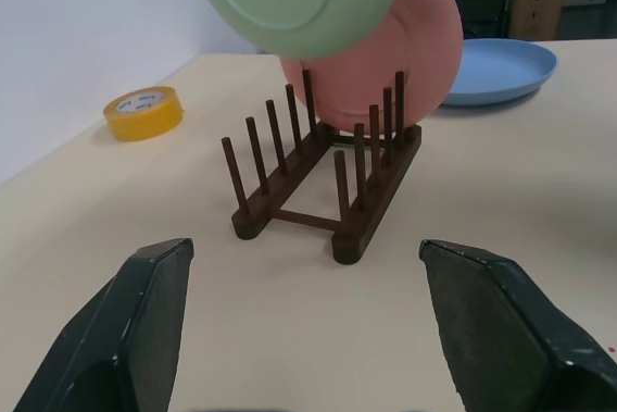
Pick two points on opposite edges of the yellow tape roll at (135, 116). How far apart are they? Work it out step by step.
Physical size ~ 10.2 cm
Endpoints: (108, 126), (179, 102)
Size in the image = sqrt((179 - 108)**2 + (126 - 102)**2) = 75 px
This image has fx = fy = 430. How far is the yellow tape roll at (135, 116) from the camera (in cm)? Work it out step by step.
Depth = focal length * physical size / size in the image = 430 * 10.2 / 75 = 58.5 cm
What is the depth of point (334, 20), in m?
0.29
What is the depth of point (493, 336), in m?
0.07
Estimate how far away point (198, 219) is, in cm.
41.1
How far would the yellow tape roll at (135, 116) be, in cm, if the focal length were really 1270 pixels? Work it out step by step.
Depth = focal length * physical size / size in the image = 1270 * 10.2 / 75 = 172.7 cm
